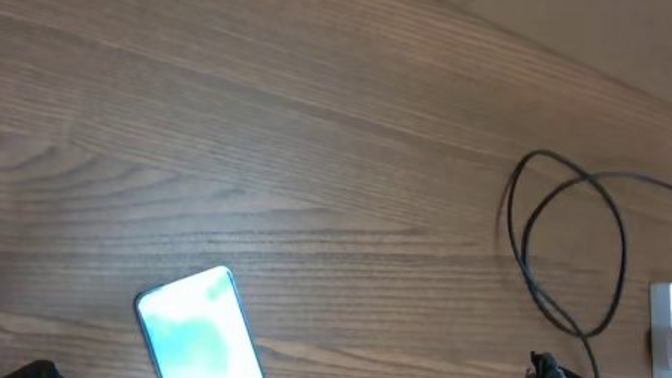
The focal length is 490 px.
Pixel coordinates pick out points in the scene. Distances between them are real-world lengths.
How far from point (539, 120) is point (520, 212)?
11.9cm

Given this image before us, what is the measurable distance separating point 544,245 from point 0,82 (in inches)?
21.40

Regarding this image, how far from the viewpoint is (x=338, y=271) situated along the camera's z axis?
0.434 meters

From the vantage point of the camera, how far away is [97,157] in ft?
1.173

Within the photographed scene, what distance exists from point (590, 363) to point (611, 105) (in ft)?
1.081

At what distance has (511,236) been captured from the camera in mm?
536

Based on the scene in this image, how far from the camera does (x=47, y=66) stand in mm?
353

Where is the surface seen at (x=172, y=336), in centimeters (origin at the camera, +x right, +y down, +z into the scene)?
(-12.3, 11.1, 35.0)

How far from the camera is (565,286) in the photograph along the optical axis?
1.847 feet

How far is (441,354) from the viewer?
46.9 centimetres

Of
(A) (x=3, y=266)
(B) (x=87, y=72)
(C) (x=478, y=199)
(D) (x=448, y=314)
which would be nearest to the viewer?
(A) (x=3, y=266)

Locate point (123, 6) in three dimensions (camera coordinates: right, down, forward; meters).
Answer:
(-0.173, -0.148, 0.388)

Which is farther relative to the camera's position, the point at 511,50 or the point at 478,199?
the point at 511,50

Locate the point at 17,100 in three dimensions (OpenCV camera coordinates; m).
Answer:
(-0.232, -0.064, 0.339)

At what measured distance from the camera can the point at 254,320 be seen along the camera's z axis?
39.1 cm

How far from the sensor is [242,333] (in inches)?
14.74

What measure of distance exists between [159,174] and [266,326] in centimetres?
15.1

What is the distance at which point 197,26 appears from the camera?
1.360 ft

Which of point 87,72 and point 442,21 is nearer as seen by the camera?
point 87,72

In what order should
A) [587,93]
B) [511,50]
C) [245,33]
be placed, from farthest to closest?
[587,93]
[511,50]
[245,33]

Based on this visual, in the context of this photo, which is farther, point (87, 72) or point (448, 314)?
point (448, 314)

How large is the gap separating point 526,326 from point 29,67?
0.523 metres

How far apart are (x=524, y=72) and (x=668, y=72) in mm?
211
